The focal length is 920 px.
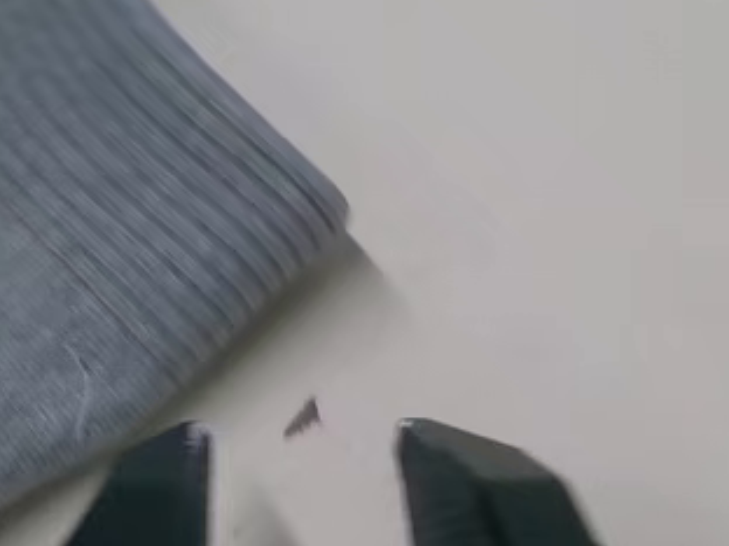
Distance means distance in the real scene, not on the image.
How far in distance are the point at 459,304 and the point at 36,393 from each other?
0.198 ft

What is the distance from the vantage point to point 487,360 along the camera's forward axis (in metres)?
0.128

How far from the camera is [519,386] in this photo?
0.126 meters

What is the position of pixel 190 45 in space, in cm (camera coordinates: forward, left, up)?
(14.9, 2.8, 3.7)

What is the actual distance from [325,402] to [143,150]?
48mm

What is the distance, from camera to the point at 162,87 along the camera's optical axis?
14.4 centimetres

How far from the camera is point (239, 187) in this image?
0.438 feet

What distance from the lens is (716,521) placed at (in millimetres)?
116

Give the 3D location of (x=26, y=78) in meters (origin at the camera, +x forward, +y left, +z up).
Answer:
(0.147, 0.055, 0.032)

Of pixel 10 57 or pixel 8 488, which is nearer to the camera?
pixel 8 488

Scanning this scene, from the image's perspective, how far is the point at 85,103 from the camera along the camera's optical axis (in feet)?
0.470

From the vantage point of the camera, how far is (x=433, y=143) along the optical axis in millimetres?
150

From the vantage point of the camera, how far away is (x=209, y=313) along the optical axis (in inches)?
4.92

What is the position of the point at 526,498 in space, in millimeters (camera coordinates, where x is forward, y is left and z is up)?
(76, -13, -19)

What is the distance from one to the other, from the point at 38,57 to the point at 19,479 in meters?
0.073

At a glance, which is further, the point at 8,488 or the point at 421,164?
the point at 421,164

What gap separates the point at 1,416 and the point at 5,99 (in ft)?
0.184

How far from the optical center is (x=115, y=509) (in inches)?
2.97

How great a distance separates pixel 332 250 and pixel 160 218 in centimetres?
2.6
